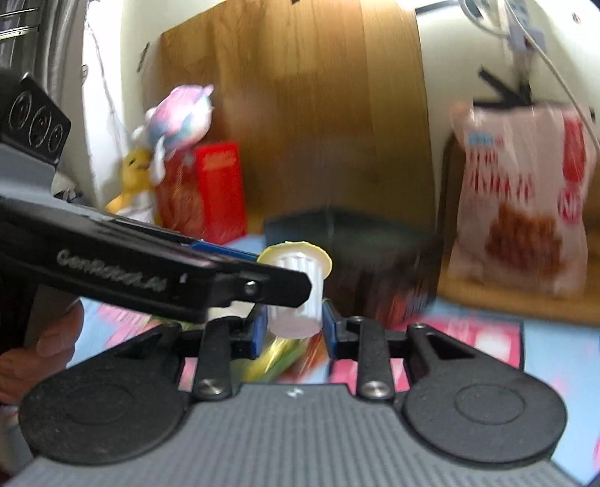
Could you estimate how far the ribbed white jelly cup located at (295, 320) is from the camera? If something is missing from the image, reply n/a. The distance from the camera to the ribbed white jelly cup located at (295, 320) is 5.2 in.
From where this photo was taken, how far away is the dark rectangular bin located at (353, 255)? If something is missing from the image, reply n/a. The dark rectangular bin located at (353, 255) lies at roughly 9.3 in from the camera.
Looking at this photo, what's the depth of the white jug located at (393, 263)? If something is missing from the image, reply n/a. n/a
